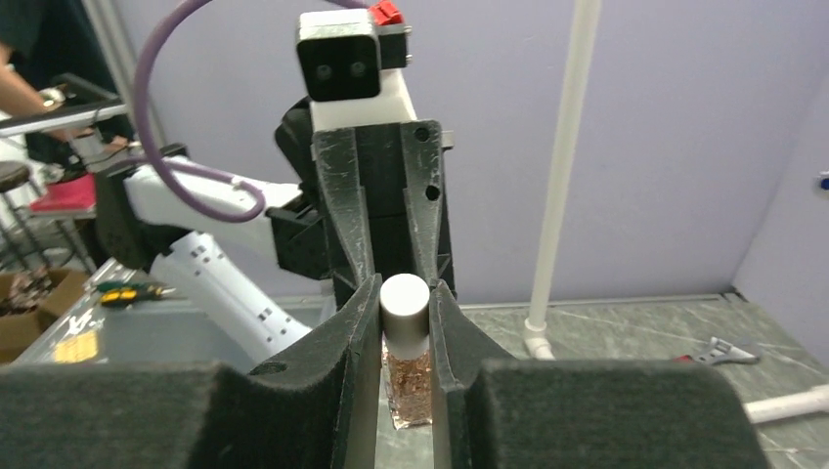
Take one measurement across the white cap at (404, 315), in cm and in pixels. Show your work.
Real span ≈ 2.8 cm
Endpoints: (404, 274), (404, 359)
Span in the image = 359 − 274 = 85 px
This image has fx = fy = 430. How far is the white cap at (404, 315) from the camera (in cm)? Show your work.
Depth = focal length × real span / span in the image = 430 × 2.8 / 85 = 14.2 cm
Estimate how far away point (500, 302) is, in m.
0.84
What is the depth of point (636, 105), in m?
0.65
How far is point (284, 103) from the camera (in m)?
0.64
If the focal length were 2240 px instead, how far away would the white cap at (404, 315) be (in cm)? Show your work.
Depth = focal length × real span / span in the image = 2240 × 2.8 / 85 = 73.8 cm
